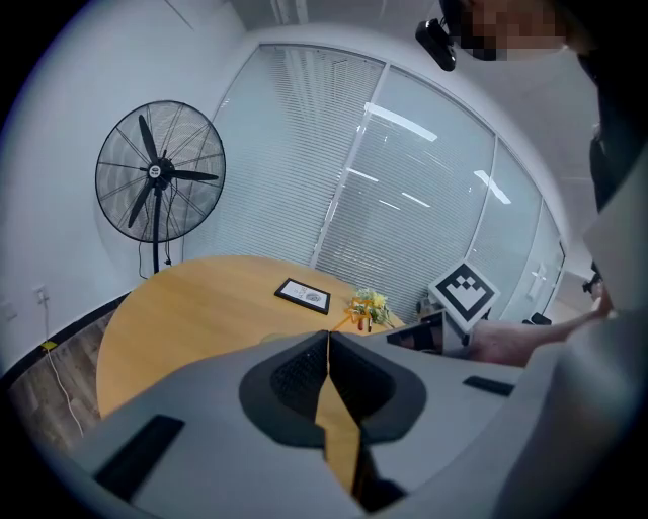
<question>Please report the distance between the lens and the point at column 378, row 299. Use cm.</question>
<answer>59.3 cm</answer>
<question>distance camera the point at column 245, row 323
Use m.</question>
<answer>0.350 m</answer>
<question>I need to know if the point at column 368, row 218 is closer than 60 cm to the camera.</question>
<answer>Nope</answer>
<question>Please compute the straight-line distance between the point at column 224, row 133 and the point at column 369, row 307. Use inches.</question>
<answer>56.1 in</answer>
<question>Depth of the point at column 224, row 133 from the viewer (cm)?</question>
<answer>78.8 cm</answer>
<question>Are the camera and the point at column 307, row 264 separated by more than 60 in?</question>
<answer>Nope</answer>
